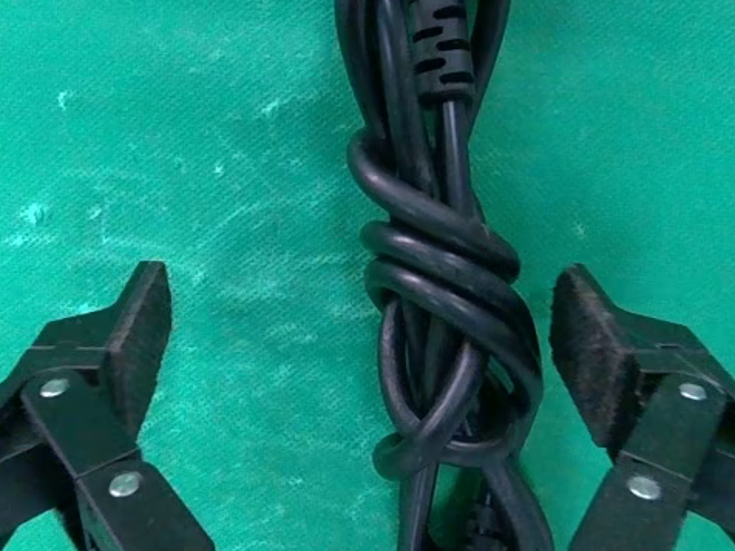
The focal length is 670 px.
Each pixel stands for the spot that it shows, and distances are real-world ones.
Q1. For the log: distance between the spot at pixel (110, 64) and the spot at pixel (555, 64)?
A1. Measured in 3D, the distance from the spot at pixel (110, 64) to the spot at pixel (555, 64) is 0.118 m.

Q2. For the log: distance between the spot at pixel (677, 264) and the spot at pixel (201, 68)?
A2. Measured in 3D, the distance from the spot at pixel (677, 264) to the spot at pixel (201, 68) is 0.140 m.

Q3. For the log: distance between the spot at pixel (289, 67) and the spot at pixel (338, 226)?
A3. Measured in 3D, the distance from the spot at pixel (289, 67) to the spot at pixel (338, 226) is 0.044 m.

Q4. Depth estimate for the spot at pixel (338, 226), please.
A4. The distance from the camera to the spot at pixel (338, 226) is 0.183 m.

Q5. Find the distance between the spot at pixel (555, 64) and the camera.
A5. The z-distance from the camera to the spot at pixel (555, 64) is 0.179 m.

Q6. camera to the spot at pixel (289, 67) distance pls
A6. The distance from the camera to the spot at pixel (289, 67) is 0.176 m.

